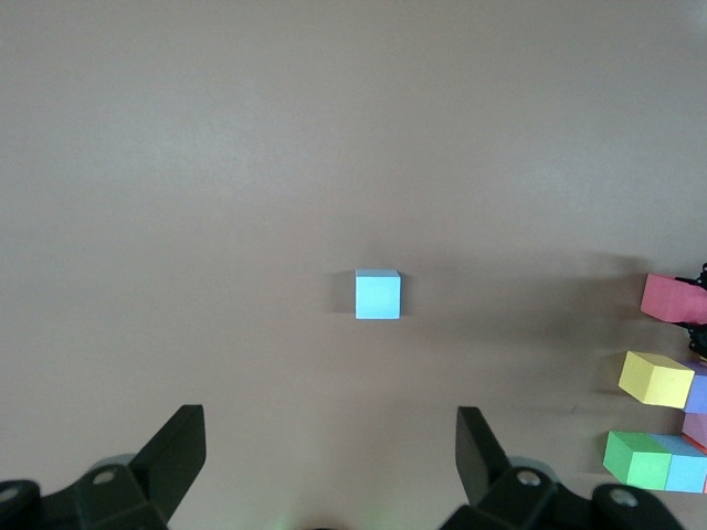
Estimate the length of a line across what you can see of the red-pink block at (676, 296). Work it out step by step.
Real span ≈ 5.9 cm
Edge pixels: (672, 321), (680, 281)
Span in the image = √((680 - 672)² + (321 - 281)²) = 41 px
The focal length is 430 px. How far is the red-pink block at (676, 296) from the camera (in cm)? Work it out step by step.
Depth = focal length × real span / span in the image = 430 × 5.9 / 41 = 61.9 cm
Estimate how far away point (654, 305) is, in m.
0.637
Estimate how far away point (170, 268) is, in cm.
63.2
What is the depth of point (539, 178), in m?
0.625
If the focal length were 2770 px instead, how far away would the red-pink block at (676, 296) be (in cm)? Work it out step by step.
Depth = focal length × real span / span in the image = 2770 × 5.9 / 41 = 398.6 cm
